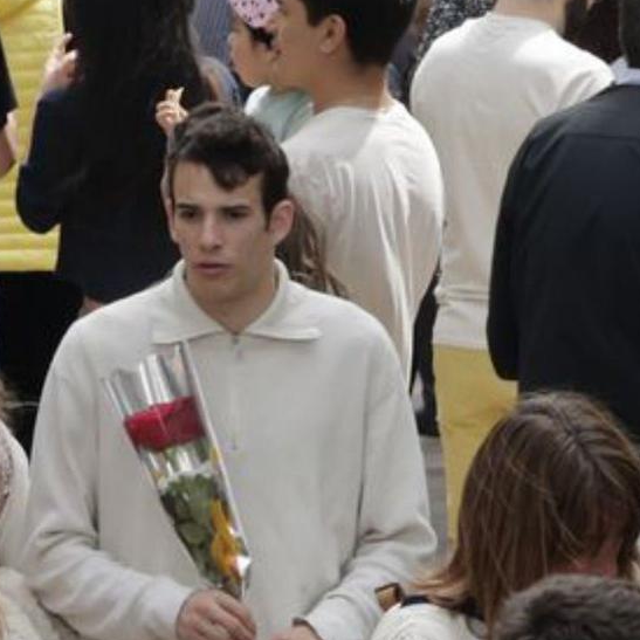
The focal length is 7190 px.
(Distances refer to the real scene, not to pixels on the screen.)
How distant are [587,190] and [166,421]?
2500mm

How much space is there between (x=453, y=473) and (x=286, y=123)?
1.47 meters

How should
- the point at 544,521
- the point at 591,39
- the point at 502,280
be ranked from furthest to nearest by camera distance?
the point at 591,39, the point at 502,280, the point at 544,521

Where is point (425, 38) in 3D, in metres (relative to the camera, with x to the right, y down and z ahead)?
(0.30, -0.81, 20.59)

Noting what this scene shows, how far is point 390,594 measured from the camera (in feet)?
42.7

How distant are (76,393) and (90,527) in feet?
0.80

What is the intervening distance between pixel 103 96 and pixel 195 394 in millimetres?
3934

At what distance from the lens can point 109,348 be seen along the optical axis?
42.9 feet

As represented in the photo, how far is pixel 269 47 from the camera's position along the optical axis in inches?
658

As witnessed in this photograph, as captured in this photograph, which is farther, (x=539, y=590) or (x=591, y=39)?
(x=591, y=39)

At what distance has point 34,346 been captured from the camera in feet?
61.7

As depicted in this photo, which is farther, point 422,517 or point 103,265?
point 103,265

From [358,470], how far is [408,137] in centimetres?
291

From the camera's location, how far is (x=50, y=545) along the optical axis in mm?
12951

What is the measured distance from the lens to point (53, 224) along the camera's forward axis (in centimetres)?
1687

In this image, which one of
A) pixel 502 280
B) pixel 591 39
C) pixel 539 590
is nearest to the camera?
pixel 539 590

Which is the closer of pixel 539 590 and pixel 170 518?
pixel 539 590

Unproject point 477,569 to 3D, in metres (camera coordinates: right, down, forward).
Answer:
(0.25, 0.39, 11.17)

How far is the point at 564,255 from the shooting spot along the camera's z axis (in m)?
15.1

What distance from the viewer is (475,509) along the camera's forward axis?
11167mm

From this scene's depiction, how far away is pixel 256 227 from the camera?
1314 cm

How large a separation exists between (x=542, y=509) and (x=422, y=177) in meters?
4.86

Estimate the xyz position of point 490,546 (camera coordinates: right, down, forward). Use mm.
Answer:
(264, 351, 11112)
